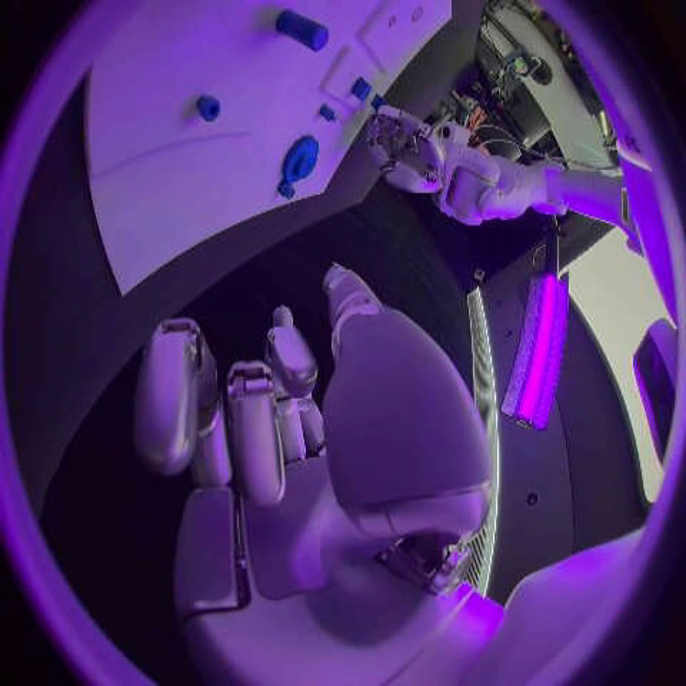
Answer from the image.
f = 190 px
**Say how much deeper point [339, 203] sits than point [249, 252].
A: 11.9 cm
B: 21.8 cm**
B

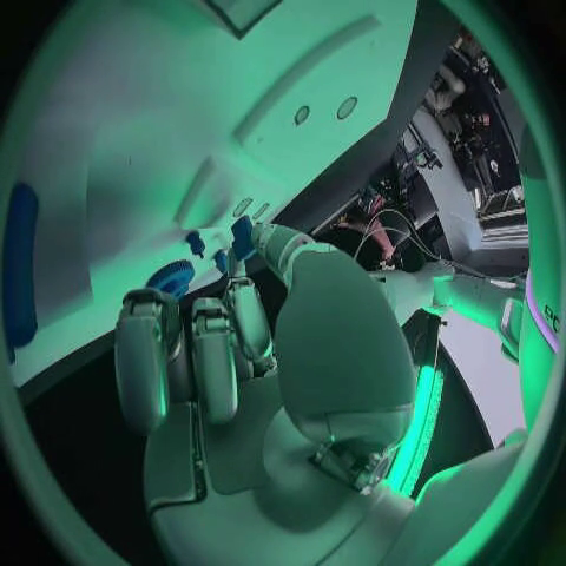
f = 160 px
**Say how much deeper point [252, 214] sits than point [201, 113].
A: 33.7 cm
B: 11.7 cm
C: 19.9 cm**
B

